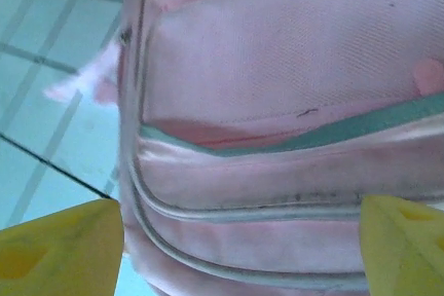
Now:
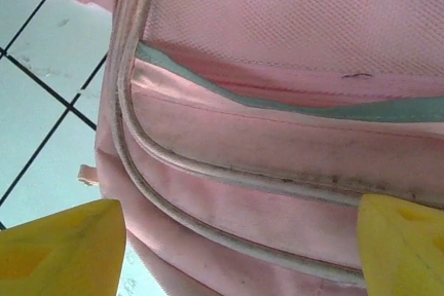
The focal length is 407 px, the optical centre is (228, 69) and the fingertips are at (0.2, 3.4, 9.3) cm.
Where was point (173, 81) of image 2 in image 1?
[170, 150]
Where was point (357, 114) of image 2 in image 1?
[310, 142]
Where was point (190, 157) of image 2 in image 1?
[191, 208]
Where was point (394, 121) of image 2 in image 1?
[338, 141]
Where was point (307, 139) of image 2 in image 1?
[276, 171]
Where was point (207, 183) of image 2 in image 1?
[210, 228]
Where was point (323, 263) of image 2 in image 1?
[311, 275]
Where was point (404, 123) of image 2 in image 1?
[346, 141]
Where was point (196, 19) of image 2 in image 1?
[182, 96]
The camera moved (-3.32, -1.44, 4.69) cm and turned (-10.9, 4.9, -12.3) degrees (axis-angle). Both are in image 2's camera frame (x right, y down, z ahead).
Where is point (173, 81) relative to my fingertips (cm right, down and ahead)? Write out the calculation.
In image 1: (170, 150)
Lens distortion: small
Without the rotation = (170, 150) rotated by (10.9, -4.9, 12.3) degrees = (128, 55)
Parallax in x = 128 − 173 = -45 px
Pixels from centre = 128 − 228 = -100 px
Depth = (focal length × move right − pixels from centre × move ahead) / parallax = (407 × (-3.32) − (-100) × 4.69) / (-45) = (-1351.24 − (-469)) / (-45) = -882.24 / (-45) = 19.6 cm
Right of the camera = (x − centre x) × depth / focal length = (173 − 228) × 19.6 / 407 = -2.6 cm
Down from the camera = (y − centre y) × depth / focal length = (81 − 69) × 19.6 / 407 = 0.6 cm
Offset = (right, down, depth) − fingertips = (-2.6, 0.6, 19.6) − (0.2, 3.4, 9.3) = (-2.8, -2.8, 10.3) cm
Would closing now pinch that exact spot? no
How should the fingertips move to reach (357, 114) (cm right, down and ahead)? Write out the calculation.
In image 1: (310, 142)
Lens distortion: small
Without the rotation = (310, 142) rotated by (10.9, -4.9, 12.3) degrees = (265, 76)
Parallax in x = 265 − 357 = -92 px
Pixels from centre = 265 − 228 = 37 px
Depth = (focal length × move right − pixels from centre × move ahead) / parallax = (407 × (-3.32) − 37 × 4.69) / (-92) = (-1351.24 − 173.53) / (-92) = -1524.77 / (-92) = 16.6 cm
Right of the camera = (x − centre x) × depth / focal length = (357 − 228) × 16.6 / 407 = 5.3 cm
Down from the camera = (y − centre y) × depth / focal length = (114 − 69) × 16.6 / 407 = 1.8 cm
Offset = (right, down, depth) − fingertips = (5.3, 1.8, 16.6) − (0.2, 3.4, 9.3) = (5.1, -1.6, 7.3) cm
Would closing now pinch that exact spot? no
